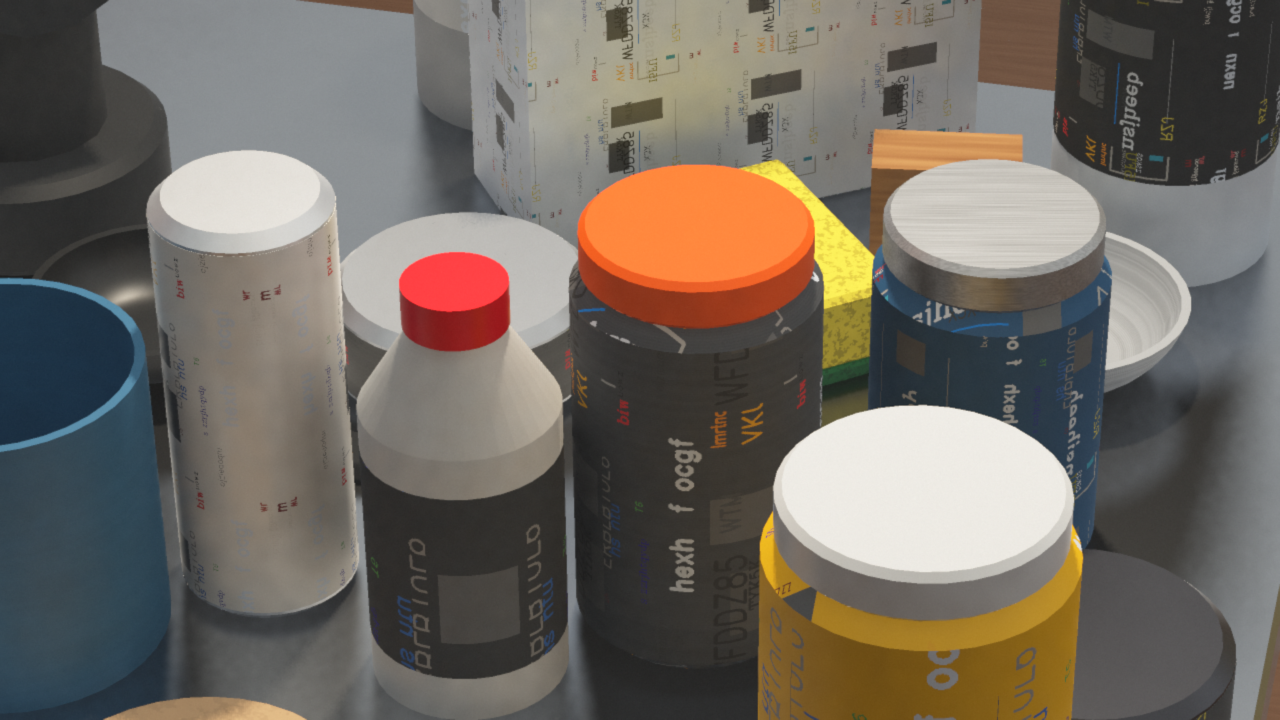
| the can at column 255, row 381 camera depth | 40.3 in |
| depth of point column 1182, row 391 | 46.0 in |
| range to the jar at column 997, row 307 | 40.2 in |
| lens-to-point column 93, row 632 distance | 40.7 in |
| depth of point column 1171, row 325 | 45.9 in |
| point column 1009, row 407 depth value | 40.9 in |
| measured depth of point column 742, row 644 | 41.1 in |
